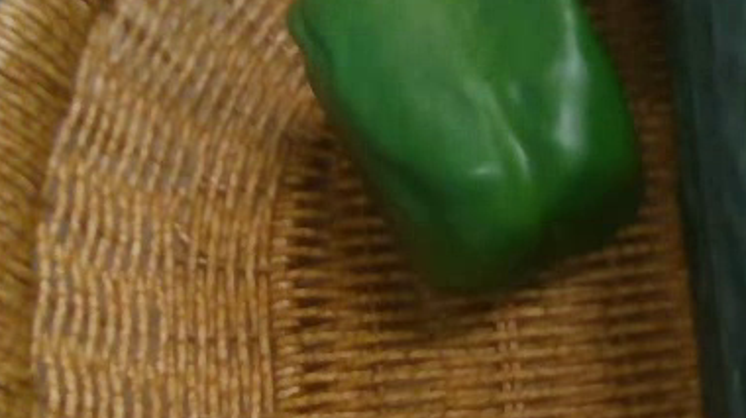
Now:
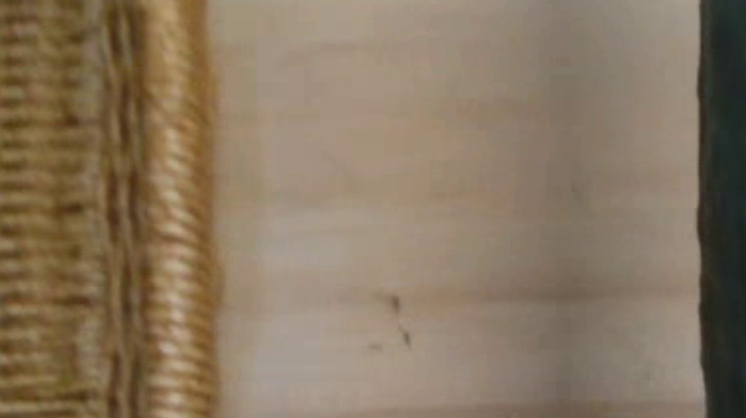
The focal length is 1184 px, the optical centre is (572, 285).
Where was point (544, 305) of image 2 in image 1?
out of view
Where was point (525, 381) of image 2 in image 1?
out of view
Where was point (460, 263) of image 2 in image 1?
out of view
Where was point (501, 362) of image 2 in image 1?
out of view
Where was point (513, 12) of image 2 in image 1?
out of view
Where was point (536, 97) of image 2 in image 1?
out of view
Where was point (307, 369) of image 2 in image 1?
out of view
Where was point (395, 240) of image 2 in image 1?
out of view
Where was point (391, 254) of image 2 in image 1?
out of view
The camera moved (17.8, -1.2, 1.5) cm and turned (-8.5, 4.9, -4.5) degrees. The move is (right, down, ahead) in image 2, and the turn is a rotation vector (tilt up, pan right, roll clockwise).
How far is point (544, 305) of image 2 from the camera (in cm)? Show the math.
Same point in image 1: out of view, so can't triangulate
Estimated depth ≈ 26.7 cm
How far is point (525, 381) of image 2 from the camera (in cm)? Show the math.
Same point in image 1: out of view, so can't triangulate
Estimated depth ≈ 26.4 cm
